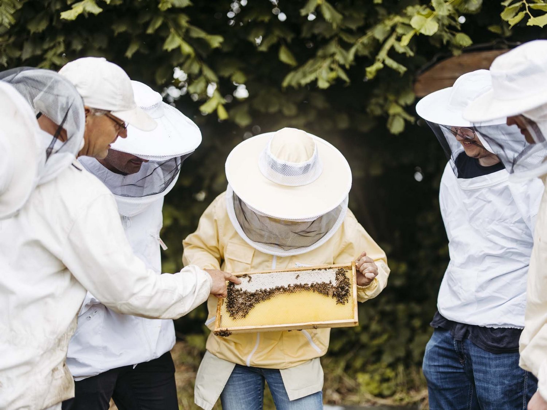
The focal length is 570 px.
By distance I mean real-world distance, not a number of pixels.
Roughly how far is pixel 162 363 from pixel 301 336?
2.25 ft

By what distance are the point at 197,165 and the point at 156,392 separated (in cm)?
213

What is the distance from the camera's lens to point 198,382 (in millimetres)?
2793

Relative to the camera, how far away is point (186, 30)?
3.58 meters

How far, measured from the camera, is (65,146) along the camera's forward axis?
1799mm

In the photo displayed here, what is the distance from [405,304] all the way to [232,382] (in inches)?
101

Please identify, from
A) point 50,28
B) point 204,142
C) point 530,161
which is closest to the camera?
point 530,161

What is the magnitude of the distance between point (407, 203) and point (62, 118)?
11.9 ft

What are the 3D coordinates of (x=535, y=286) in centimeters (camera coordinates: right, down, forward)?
(87, 27, 188)

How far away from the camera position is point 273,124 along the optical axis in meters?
4.16

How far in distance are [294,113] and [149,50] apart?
1.04m

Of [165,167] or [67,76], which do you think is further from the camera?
[165,167]

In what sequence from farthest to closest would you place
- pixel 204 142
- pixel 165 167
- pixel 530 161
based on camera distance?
pixel 204 142
pixel 165 167
pixel 530 161

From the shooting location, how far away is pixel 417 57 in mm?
3670

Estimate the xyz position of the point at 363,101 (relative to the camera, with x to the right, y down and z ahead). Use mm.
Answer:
(646, -744, 4066)

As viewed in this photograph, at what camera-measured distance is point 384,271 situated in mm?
2750

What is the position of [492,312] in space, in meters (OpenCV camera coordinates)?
(1.01, 0.49, 2.62)

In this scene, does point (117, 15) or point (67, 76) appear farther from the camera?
point (117, 15)

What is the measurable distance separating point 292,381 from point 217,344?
1.32 ft

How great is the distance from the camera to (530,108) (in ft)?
5.56

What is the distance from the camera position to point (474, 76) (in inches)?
101

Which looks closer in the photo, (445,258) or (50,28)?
(50,28)

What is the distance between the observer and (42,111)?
1821 mm
